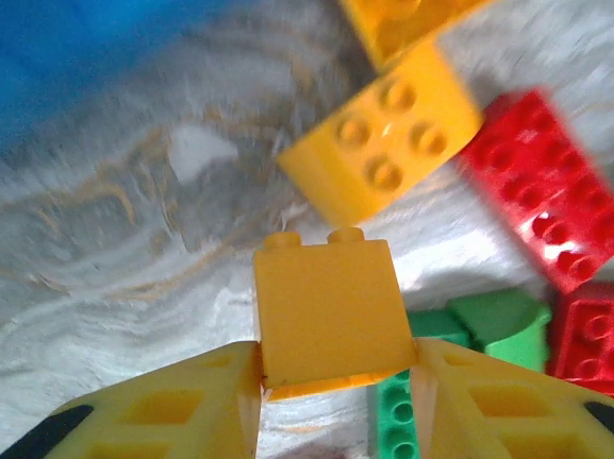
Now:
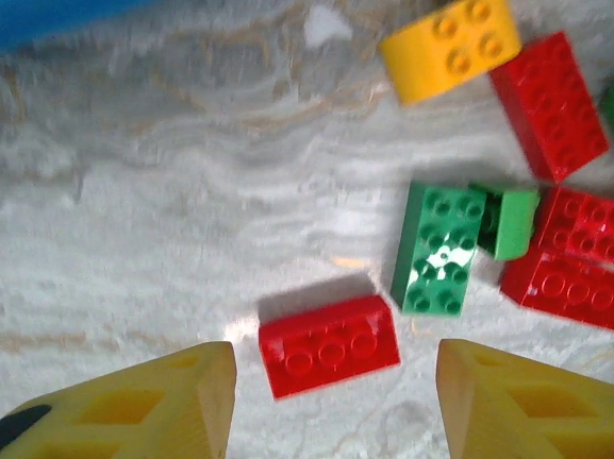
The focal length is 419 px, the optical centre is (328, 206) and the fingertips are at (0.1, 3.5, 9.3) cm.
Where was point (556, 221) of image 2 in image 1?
[575, 348]
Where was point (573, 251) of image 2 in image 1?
[610, 381]
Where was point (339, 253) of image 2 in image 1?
[289, 419]
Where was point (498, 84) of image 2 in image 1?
[459, 172]
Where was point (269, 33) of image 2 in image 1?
[125, 177]
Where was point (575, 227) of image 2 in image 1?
[607, 351]
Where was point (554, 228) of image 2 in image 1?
[576, 358]
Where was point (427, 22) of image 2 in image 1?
[324, 130]
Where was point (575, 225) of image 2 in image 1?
[606, 348]
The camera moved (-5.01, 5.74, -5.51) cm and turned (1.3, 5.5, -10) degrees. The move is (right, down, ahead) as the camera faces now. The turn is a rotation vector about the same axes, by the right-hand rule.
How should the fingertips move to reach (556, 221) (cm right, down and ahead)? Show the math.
Same point in image 1: (575, 348)
Lens distortion: small
Without the rotation = (575, 348) rotated by (-1.3, -5.5, 10) degrees = (498, 388)
Disparity in y = 388 − 221 = 167 px
Pixels from centre = 388 − 206 = 182 px
Depth = (focal length × move down − pixels from centre × move ahead) / disparity = (419 × 5.74 − 182 × (-5.51)) / 167 = (2405.06 − (-1002.82)) / 167 = 3407.88 / 167 = 20.4 cm
Right of the camera = (x − centre x) × depth / focal length = (556 − 328) × 20.4 / 419 = 11.1 cm
Down from the camera = (y − centre y) × depth / focal length = (221 − 206) × 20.4 / 419 = 0.7 cm
Offset = (right, down, depth) − fingertips = (11.1, 0.7, 20.4) − (0.1, 3.5, 9.3) = (11.0, -2.8, 11.1) cm
Would closing now pinch that exact spot? no
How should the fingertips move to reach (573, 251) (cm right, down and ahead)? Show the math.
Same point in image 1: (610, 381)
Lens distortion: small
Without the rotation = (610, 381) rotated by (-1.3, -5.5, 10) degrees = (525, 424)
Disparity in y = 424 − 251 = 173 px
Pixels from centre = 424 − 206 = 218 px
Depth = (focal length × move down − pixels from centre × move ahead) / disparity = (419 × 5.74 − 218 × (-5.51)) / 173 = (2405.06 − (-1201.18)) / 173 = 3606.24 / 173 = 20.8 cm
Right of the camera = (x − centre x) × depth / focal length = (573 − 328) × 20.8 / 419 = 12.2 cm
Down from the camera = (y − centre y) × depth / focal length = (251 − 206) × 20.8 / 419 = 2.2 cm
Offset = (right, down, depth) − fingertips = (12.2, 2.2, 20.8) − (0.1, 3.5, 9.3) = (12.1, -1.3, 11.5) cm
Would closing now pinch that exact spot? no
